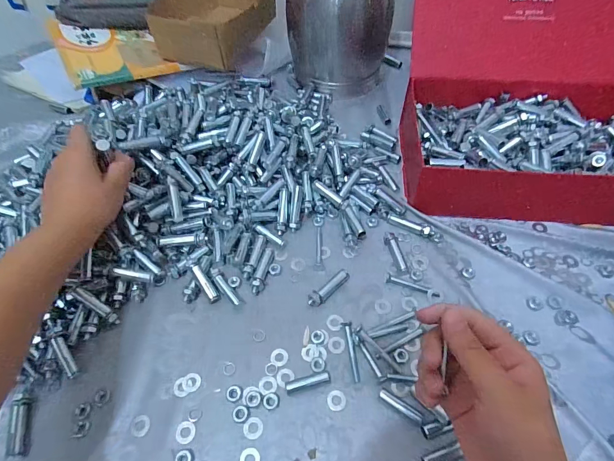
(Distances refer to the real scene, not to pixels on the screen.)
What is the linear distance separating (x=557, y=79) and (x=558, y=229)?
0.21 meters

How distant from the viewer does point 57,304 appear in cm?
35.0

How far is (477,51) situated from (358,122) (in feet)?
0.60

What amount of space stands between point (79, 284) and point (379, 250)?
0.32m

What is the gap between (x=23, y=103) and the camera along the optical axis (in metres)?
0.59

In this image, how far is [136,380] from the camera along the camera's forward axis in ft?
1.06

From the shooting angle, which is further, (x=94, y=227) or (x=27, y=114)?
(x=27, y=114)

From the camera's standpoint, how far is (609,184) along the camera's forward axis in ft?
1.41

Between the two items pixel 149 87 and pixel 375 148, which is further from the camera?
pixel 149 87

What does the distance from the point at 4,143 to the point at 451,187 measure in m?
0.68

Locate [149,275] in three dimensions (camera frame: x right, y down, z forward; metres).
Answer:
(-0.168, 0.048, 0.382)

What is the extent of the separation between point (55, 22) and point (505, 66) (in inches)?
26.89

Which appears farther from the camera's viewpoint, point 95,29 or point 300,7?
point 95,29

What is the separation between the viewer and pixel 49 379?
1.050 feet

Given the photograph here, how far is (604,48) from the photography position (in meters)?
0.46

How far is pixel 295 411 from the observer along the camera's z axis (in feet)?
1.02

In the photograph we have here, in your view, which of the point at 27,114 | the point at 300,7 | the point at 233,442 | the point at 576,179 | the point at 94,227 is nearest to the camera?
the point at 233,442

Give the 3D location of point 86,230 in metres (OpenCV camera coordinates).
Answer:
(-0.204, 0.000, 0.331)

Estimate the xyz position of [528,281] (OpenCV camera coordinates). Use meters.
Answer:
(0.234, 0.054, 0.378)

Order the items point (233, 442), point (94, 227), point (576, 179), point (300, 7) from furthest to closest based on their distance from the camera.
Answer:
point (300, 7) → point (576, 179) → point (94, 227) → point (233, 442)

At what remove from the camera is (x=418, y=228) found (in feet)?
1.38

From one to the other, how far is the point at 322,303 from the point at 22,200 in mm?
353

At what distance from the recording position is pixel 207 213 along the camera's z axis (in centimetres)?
42.9
